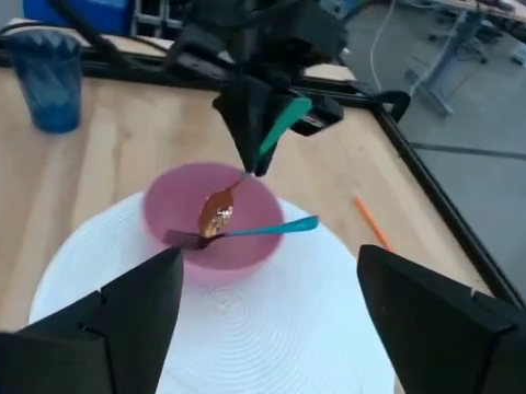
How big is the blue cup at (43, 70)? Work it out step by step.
Physical size ≈ 13.3 cm
Endpoints: (42, 29), (46, 131)
Size in the image = √((46 - 42)² + (131 - 29)²) = 102 px
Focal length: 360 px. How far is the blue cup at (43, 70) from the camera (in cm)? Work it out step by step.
Distance = focal length × physical size / size in the image = 360 × 13.3 / 102 = 46.9 cm
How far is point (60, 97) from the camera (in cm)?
46.5
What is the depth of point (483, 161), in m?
2.46
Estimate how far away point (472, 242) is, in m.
0.51
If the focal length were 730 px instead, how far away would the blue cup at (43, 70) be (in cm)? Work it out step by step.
Distance = focal length × physical size / size in the image = 730 × 13.3 / 102 = 95.2 cm
